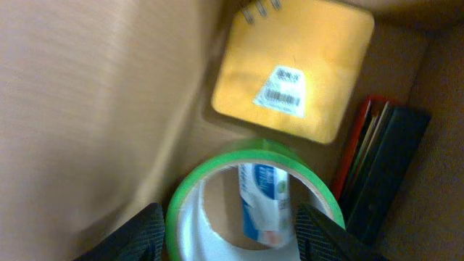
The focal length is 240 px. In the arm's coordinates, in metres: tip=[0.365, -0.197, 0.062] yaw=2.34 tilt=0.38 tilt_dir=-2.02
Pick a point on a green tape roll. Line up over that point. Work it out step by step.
Green tape roll: at (255, 151)
Where the gripper would land: (241, 179)
Error right in the picture ≈ 0.009 m
Error up in the picture ≈ 0.022 m
Picture right, in the arm's axes = (cos(yaw), sin(yaw)) = (cos(2.34), sin(2.34)) = (-0.696, 0.718)
Picture up, in the arm's axes = (-sin(yaw), cos(yaw)) = (-0.718, -0.696)
Move = error right × picture right + error up × picture up = 0.009 × (-0.696, 0.718) + 0.022 × (-0.718, -0.696) = (-0.022, -0.009) m
Goal = tip + move = (0.365, -0.197) + (-0.022, -0.009) = (0.343, -0.206) m
Distance to move = √((-0.022)² + (-0.009)²) = 0.024 m
Lined up before moving (within 0.02 m)? 0.024 ≥ 0.02, so no
